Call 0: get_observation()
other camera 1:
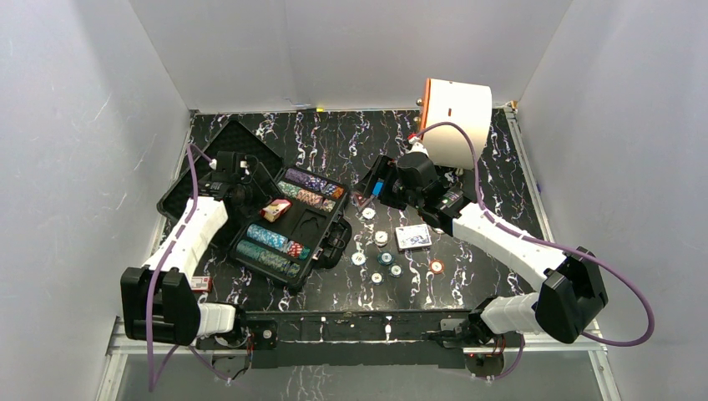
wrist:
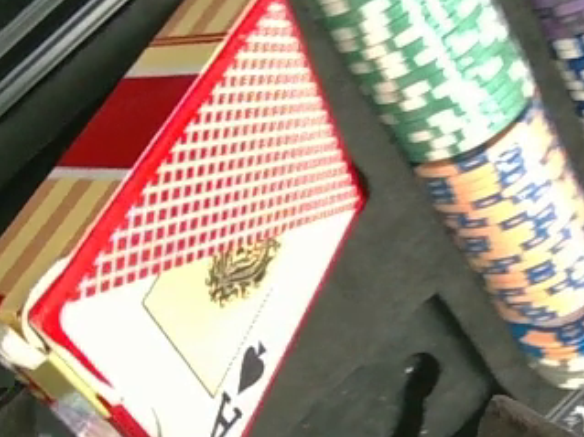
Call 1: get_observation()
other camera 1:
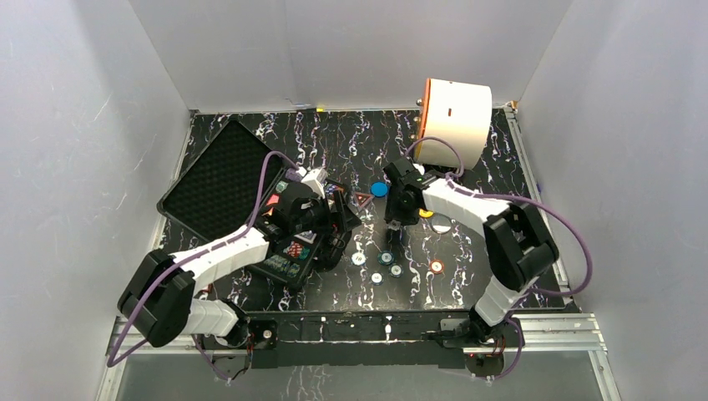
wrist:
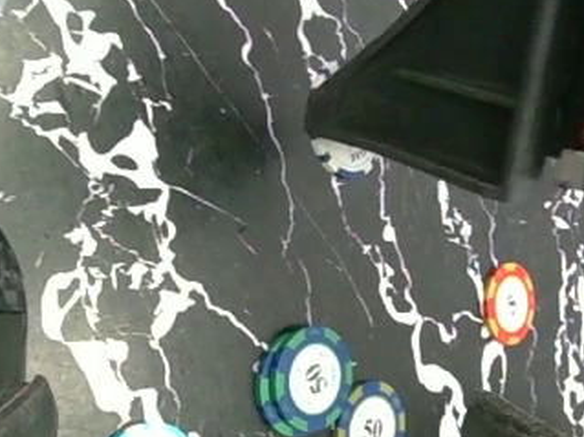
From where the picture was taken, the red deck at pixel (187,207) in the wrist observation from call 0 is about 15.0 cm away.
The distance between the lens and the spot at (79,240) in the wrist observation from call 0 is 13.1 cm.
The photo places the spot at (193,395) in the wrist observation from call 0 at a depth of 15.1 cm.
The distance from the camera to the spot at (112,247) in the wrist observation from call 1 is 24.8 cm.
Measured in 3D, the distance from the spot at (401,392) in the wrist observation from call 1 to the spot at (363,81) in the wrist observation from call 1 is 15.4 cm.
